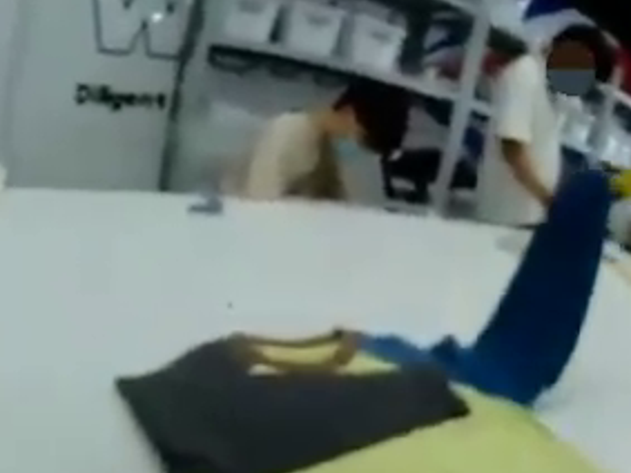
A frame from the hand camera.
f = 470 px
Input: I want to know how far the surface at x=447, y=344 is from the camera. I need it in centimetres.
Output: 53.0 centimetres.
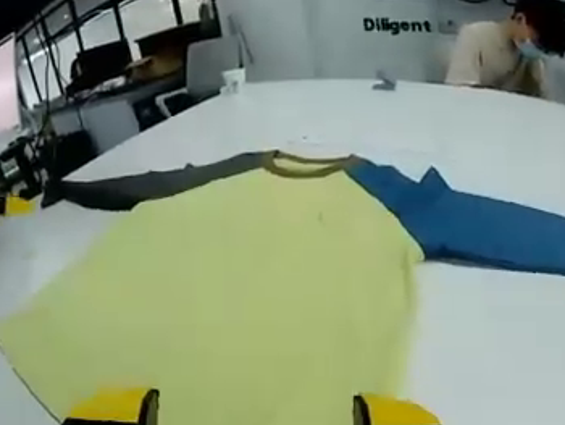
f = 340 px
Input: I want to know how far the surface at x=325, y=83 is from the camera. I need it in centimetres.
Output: 105.9 centimetres.
